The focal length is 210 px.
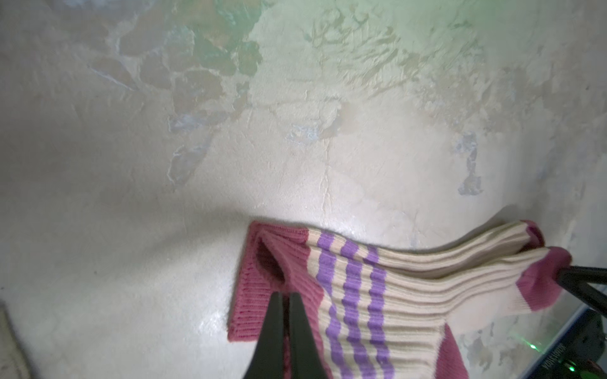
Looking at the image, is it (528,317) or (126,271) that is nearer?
(126,271)

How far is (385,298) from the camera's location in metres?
0.171

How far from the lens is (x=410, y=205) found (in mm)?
176

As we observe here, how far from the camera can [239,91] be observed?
0.127m

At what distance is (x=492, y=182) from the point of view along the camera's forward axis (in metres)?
0.207

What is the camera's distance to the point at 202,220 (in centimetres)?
12.4

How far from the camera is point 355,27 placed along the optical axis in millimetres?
148

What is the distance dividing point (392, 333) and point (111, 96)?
0.246m

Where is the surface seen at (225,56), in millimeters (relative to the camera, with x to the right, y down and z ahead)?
(-40, -69, 122)

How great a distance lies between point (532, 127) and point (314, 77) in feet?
0.820

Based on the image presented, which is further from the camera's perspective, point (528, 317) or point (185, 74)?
point (528, 317)

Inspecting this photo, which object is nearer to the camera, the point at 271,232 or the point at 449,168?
the point at 271,232

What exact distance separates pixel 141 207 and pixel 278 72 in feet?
0.354

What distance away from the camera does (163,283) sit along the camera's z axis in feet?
0.396

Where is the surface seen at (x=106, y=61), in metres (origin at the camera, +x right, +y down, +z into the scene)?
(-0.094, -0.058, 0.105)

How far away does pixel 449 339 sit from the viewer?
200 millimetres

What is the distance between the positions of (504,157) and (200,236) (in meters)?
0.283

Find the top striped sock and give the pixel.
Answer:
(410, 289)
